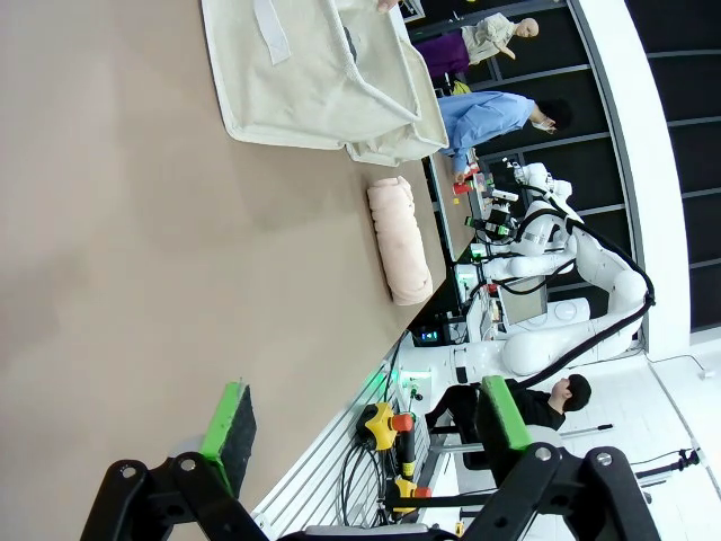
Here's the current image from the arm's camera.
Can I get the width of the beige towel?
About 7.6 cm across.
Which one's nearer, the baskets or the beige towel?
Closer: the baskets
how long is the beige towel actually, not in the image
21.6 cm, roughly.
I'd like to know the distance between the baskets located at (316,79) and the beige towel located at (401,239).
About 37.1 cm.
